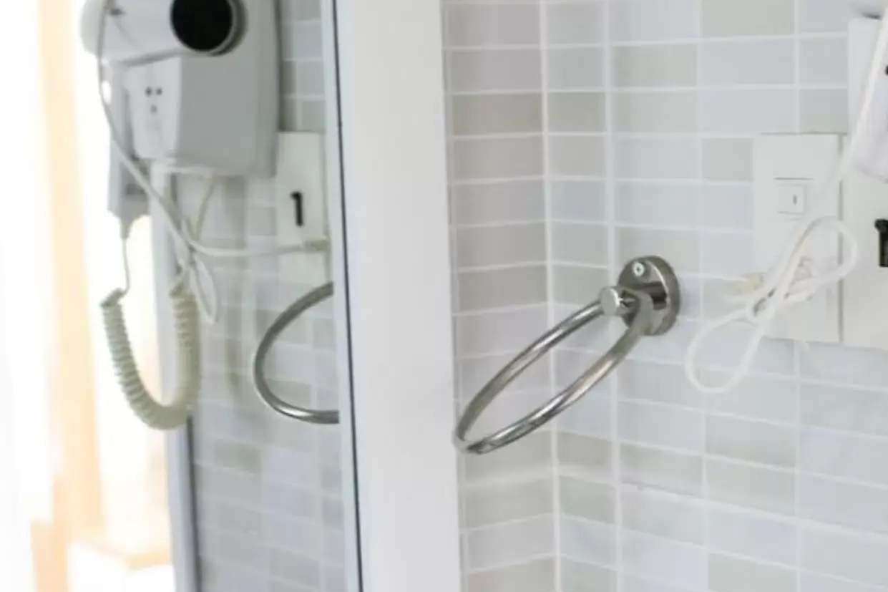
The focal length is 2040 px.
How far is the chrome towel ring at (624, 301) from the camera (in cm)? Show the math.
Edges: (461, 450), (675, 275)
Actual span ≈ 18.9 cm
Span in the image = √((675 - 461)² + (450 - 275)²) = 276 px
Depth = focal length × actual span / span in the image = 2040 × 18.9 / 276 = 139.7 cm
